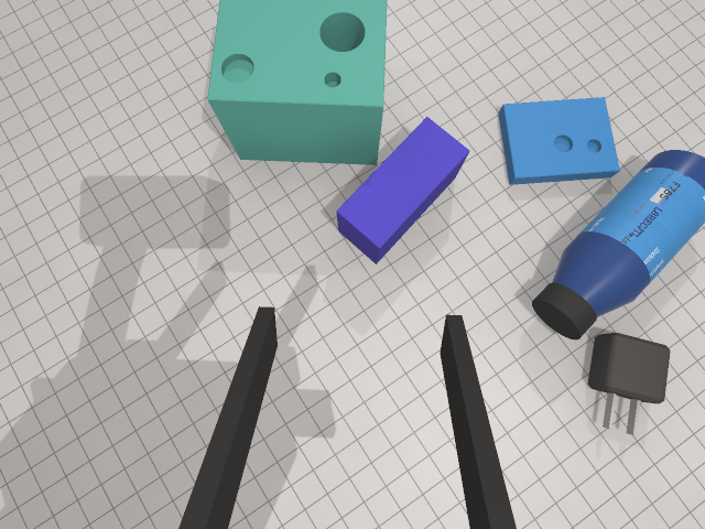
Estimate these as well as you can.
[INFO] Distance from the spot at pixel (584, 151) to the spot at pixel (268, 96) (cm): 19
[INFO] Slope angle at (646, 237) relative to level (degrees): 1
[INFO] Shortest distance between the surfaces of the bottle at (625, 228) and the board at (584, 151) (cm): 1
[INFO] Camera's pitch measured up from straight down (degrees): 12
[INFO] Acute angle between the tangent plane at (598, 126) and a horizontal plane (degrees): 0
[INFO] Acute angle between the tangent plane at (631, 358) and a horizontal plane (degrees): 0
